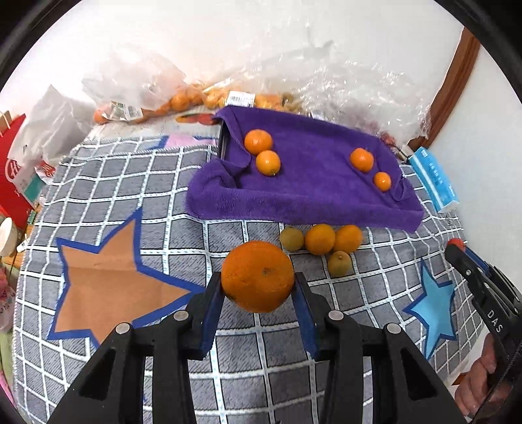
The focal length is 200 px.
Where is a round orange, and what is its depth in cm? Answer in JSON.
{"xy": [267, 161], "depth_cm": 24.0}
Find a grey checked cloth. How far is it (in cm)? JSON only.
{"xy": [258, 376], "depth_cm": 13.2}
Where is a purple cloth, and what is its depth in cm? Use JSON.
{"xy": [316, 187], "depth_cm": 26.4}
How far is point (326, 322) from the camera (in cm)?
7.3
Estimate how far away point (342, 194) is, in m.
0.268
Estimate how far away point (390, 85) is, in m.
0.235
